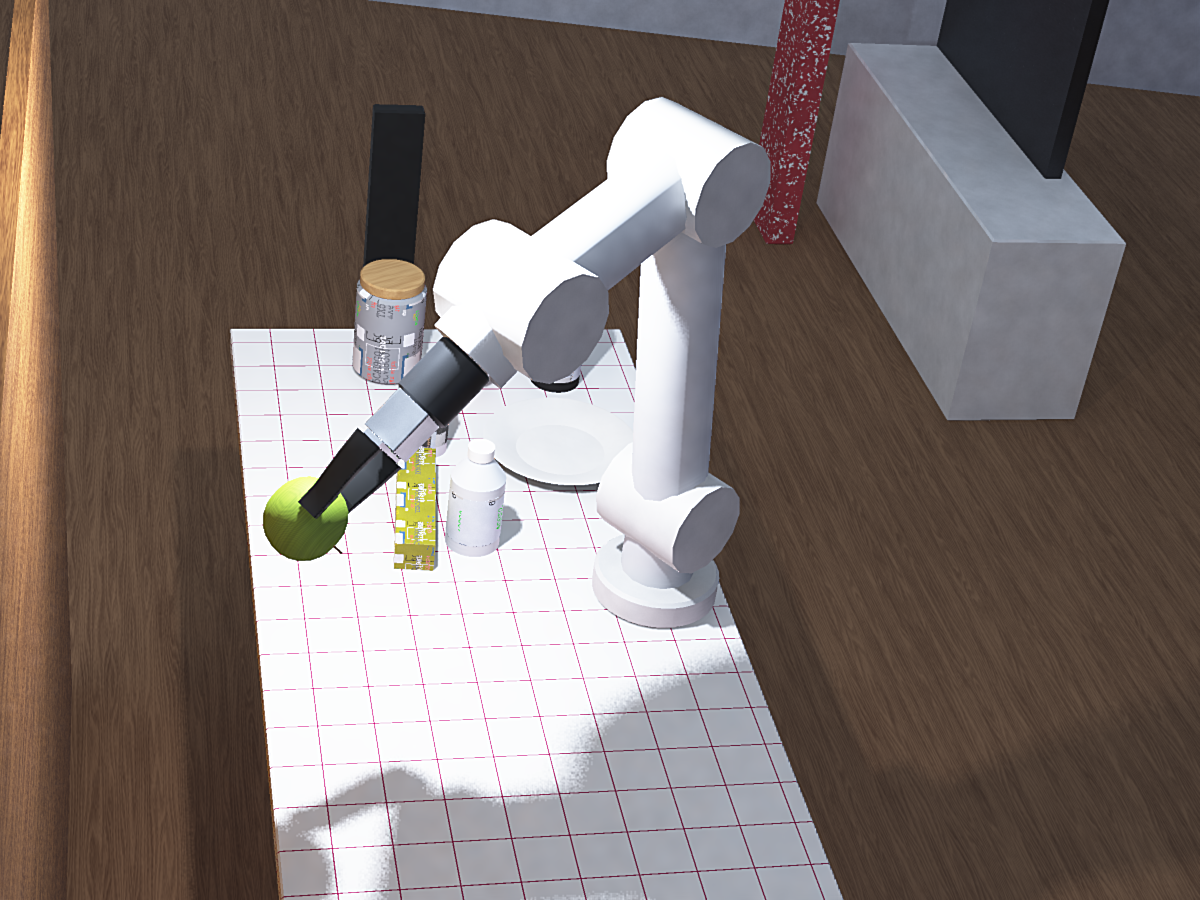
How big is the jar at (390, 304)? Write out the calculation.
True size: about 15.9 cm
Endpoints: (386, 384), (393, 259)
Apparent size = sqrt((393 - 386)^2 + (384 - 259)^2) = 125 px
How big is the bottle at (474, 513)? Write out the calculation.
True size: about 14.1 cm
Endpoints: (470, 556), (482, 439)
Apparent size = sqrt((482 - 470)^2 + (556 - 439)^2) = 118 px
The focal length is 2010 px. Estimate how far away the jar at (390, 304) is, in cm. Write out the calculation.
Depth = focal length * true size / apparent size = 2010 * 15.9 / 125 = 255.7 cm
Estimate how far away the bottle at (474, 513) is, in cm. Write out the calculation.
Depth = focal length * true size / apparent size = 2010 * 14.1 / 118 = 240.2 cm
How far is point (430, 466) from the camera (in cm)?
237.7
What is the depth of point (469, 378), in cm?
178.9
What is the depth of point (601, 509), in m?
2.228
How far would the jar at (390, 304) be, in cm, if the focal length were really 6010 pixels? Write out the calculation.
Depth = focal length * true size / apparent size = 6010 * 15.9 / 125 = 764.5 cm
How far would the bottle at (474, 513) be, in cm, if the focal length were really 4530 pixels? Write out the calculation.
Depth = focal length * true size / apparent size = 4530 * 14.1 / 118 = 541.3 cm
